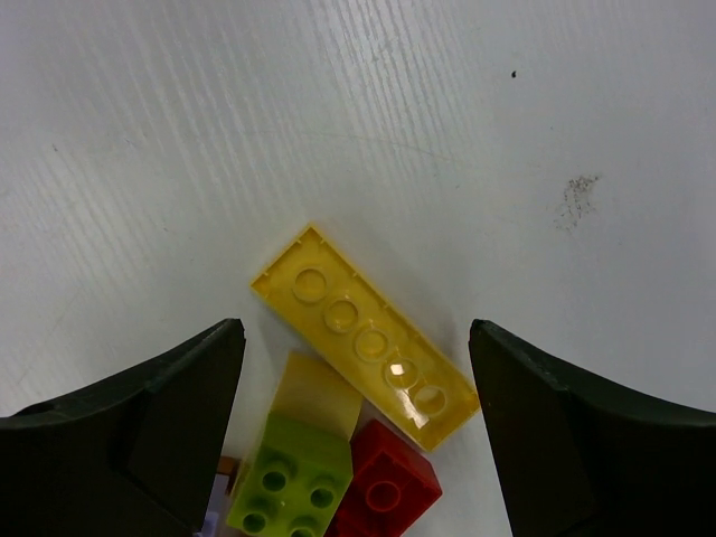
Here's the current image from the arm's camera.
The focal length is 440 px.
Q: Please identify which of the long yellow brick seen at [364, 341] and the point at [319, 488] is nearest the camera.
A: the point at [319, 488]
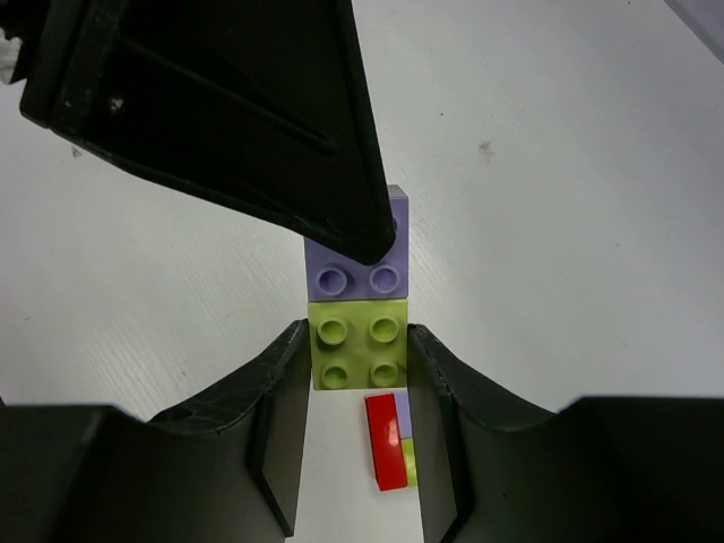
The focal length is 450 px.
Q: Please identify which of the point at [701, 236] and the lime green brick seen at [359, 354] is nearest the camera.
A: the lime green brick seen at [359, 354]
